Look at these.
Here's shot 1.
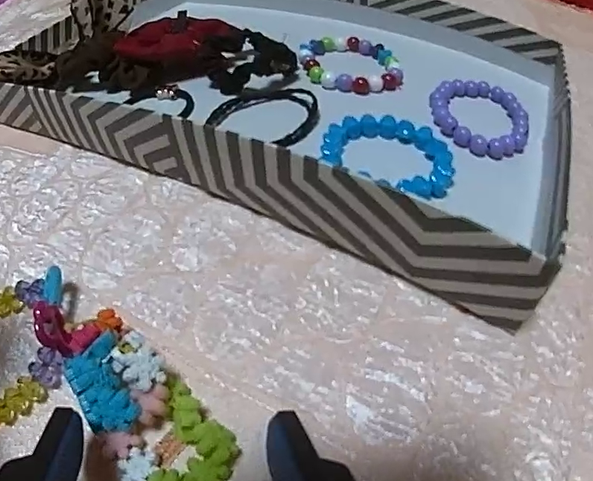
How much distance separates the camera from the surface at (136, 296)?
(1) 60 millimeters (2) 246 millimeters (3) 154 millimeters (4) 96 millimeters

(3)

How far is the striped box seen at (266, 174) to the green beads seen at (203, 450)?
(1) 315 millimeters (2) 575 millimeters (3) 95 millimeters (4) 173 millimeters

(3)

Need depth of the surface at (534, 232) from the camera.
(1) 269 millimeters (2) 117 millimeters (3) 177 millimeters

(3)

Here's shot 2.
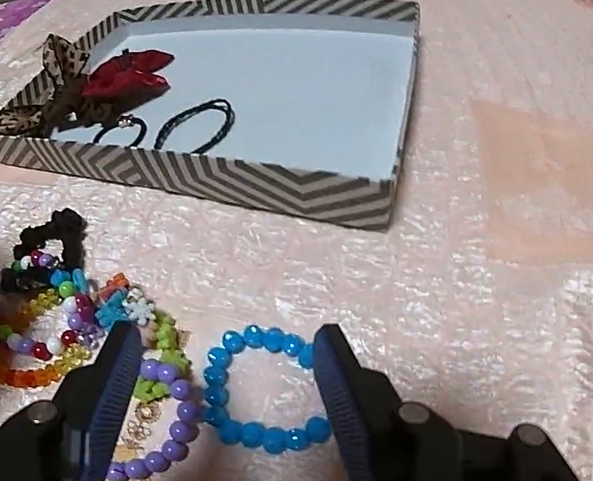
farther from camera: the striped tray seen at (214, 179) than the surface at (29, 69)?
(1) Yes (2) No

(2)

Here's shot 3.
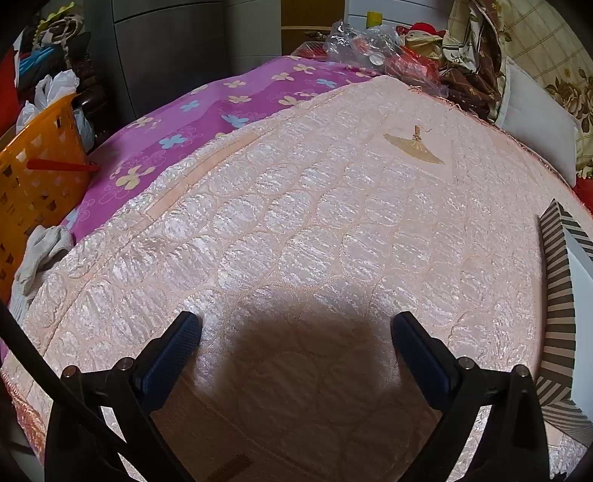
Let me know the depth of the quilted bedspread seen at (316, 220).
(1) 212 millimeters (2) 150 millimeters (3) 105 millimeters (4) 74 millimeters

(2)

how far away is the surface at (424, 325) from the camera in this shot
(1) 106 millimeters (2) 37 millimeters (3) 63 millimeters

(1)

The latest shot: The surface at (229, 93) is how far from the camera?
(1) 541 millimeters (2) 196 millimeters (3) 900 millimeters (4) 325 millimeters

(4)

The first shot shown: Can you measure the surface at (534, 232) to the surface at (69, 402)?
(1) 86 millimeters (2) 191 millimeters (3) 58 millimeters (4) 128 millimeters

(2)

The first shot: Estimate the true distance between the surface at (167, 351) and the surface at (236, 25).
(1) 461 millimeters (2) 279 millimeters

(2)

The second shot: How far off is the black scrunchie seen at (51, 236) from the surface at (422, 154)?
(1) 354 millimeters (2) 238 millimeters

(2)

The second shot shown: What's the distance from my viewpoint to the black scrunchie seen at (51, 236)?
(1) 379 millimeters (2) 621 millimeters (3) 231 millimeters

(3)

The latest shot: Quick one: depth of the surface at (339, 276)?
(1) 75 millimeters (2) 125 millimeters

(2)

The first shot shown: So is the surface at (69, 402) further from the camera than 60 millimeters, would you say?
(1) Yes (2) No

(1)

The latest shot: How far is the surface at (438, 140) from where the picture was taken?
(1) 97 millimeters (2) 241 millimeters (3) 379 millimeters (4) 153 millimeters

(2)

